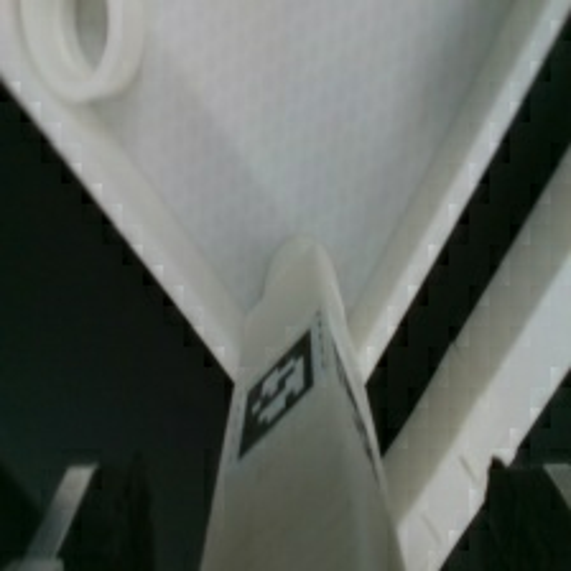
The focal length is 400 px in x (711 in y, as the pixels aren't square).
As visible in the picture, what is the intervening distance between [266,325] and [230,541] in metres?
0.06

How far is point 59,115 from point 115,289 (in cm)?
5.2

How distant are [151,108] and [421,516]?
0.478 ft

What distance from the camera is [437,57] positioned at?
16.3 cm

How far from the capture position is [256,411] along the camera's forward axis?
0.328 feet

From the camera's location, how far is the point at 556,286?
150mm

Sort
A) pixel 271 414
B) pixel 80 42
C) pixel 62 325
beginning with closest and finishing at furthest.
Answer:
pixel 271 414 < pixel 80 42 < pixel 62 325

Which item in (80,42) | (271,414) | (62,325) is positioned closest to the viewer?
(271,414)

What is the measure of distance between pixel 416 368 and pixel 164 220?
0.12 metres

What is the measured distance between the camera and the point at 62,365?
18.7 cm

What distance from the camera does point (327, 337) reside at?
99 millimetres

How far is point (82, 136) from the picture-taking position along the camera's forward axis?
144 millimetres

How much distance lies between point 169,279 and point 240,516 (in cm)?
8.4

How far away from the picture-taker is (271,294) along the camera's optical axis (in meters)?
0.15

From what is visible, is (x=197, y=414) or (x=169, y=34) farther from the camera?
(x=197, y=414)

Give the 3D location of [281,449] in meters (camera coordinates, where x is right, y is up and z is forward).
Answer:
(-0.002, -0.019, 0.082)

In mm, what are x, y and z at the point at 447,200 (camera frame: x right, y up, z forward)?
(57, 16, 145)

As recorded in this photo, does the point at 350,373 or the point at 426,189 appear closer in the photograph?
the point at 350,373

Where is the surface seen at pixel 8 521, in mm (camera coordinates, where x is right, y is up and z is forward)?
(-140, -68, 200)

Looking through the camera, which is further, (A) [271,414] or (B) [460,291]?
(B) [460,291]

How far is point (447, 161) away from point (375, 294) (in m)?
0.04

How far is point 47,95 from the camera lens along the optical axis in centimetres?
14.1

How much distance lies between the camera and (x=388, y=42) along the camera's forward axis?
0.16 m
